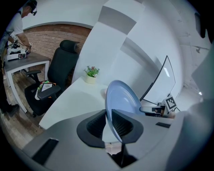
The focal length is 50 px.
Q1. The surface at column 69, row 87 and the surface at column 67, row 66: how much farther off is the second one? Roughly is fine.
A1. 180 millimetres.

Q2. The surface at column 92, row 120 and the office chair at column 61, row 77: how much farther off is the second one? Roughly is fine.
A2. 448 millimetres.

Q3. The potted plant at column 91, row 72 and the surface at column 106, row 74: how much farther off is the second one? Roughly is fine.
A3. 153 millimetres.

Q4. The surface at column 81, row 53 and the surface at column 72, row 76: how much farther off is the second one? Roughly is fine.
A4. 256 millimetres.

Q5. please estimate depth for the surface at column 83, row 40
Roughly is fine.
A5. 568 millimetres.

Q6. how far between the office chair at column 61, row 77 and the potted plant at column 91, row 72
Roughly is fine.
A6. 426 millimetres.

